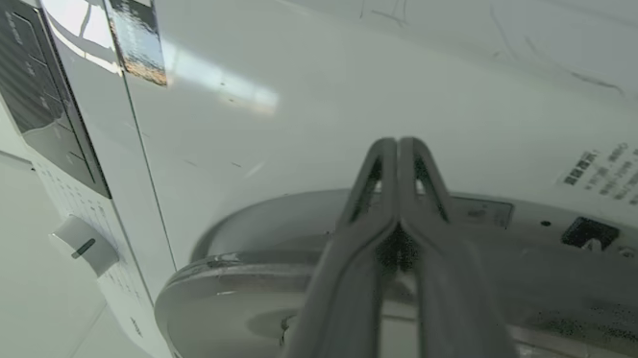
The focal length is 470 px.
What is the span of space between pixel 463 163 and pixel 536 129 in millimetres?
36

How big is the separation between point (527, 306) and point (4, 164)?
5.575ft

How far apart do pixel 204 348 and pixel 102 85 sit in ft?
0.632

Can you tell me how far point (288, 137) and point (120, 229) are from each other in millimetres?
207

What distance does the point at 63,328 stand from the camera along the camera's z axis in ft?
4.026

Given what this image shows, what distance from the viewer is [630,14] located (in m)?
0.170

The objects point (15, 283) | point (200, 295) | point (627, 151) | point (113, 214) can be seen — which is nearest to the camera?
point (627, 151)

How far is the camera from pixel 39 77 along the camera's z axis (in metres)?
0.270

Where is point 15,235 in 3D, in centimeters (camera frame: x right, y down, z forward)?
(-78.4, 14.1, 137.7)

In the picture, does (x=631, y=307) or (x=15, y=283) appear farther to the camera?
(x=15, y=283)

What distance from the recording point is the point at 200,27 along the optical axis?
190 millimetres

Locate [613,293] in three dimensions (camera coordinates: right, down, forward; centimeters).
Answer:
(11.3, 4.5, 17.3)

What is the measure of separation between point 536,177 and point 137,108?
0.631 feet

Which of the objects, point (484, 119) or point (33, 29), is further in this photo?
point (33, 29)

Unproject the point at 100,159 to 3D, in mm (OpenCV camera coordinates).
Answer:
(-129, -13, 305)

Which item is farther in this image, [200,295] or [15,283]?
[15,283]

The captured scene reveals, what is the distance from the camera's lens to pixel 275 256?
0.241 metres

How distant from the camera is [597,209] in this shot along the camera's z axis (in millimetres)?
191

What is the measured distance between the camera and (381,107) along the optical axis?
18.8cm

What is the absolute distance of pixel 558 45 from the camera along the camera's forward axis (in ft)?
0.520

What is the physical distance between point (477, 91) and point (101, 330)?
1.260 metres

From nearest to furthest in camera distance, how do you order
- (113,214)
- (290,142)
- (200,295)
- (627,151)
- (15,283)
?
(627,151), (290,142), (200,295), (113,214), (15,283)

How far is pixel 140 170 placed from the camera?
293 mm
